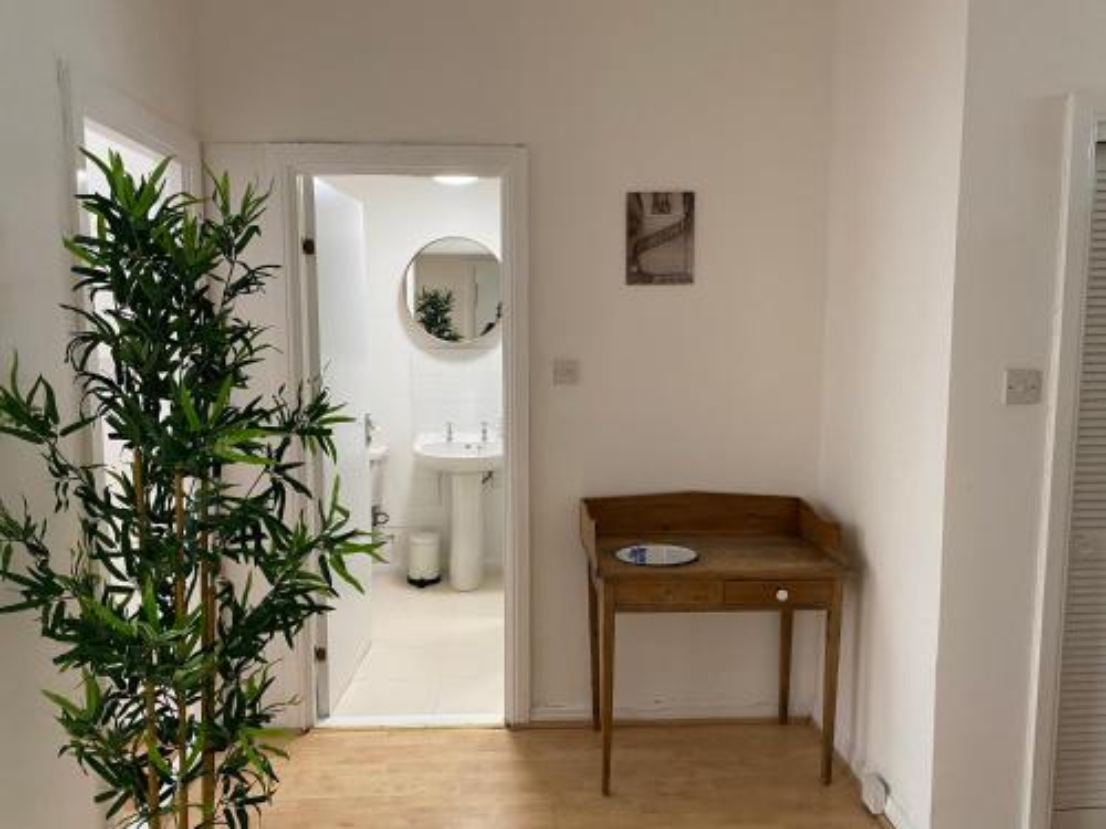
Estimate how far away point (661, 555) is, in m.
2.793
